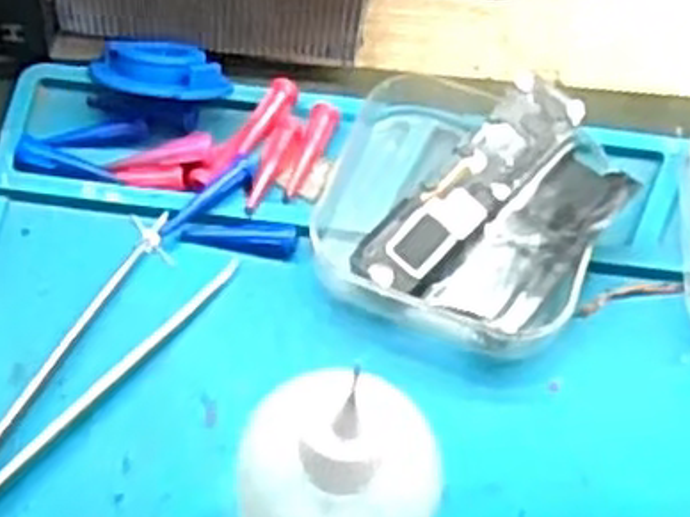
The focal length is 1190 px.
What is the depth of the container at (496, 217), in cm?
28.7
